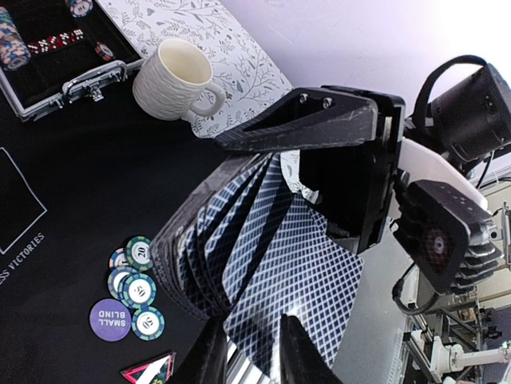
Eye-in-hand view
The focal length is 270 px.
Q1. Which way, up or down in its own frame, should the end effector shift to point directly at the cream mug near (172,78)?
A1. up

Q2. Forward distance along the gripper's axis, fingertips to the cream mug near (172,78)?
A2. 282 mm

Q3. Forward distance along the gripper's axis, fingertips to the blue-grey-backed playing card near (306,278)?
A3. 25 mm

